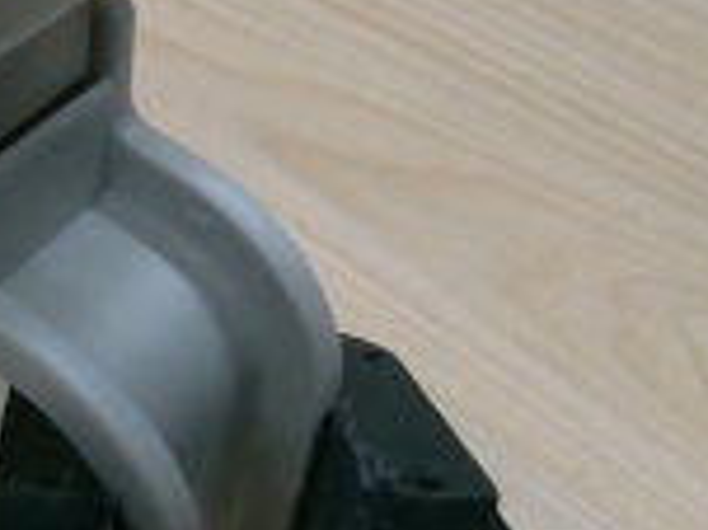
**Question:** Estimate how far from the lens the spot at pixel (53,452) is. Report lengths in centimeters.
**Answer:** It's roughly 7.6 centimeters from the lens.

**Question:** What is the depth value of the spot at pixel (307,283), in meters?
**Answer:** It's roughly 0.085 meters from the lens.

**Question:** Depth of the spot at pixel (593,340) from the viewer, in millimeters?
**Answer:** 204 millimeters from the camera.

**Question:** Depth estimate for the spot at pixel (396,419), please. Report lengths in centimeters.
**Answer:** The spot at pixel (396,419) sits about 8.8 centimeters away.

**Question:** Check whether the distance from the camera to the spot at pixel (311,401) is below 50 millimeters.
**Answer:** no

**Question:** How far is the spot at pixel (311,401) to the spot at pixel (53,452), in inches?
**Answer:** It comes to 0.9 inches.

